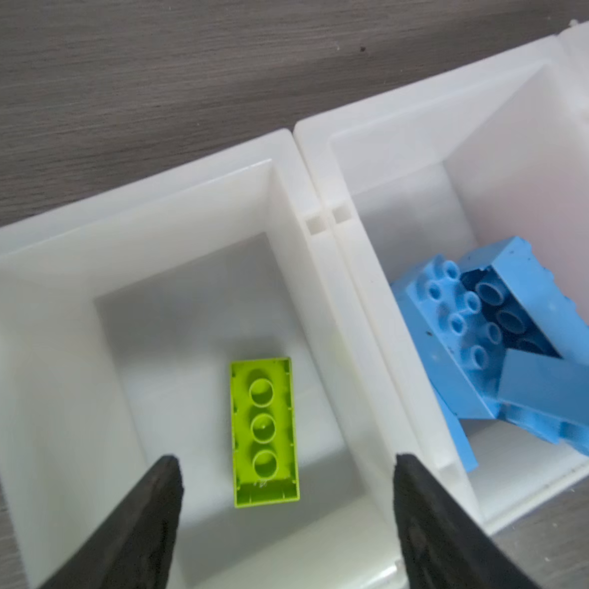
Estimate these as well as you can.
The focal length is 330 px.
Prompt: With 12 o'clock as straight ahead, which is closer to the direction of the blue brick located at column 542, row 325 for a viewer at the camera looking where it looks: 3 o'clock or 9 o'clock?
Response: 3 o'clock

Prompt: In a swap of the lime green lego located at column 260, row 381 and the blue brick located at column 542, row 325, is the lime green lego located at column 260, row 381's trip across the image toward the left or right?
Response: right

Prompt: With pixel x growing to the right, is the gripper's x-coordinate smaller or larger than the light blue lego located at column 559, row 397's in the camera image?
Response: smaller

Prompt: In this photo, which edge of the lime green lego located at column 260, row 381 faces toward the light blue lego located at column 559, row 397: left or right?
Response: right

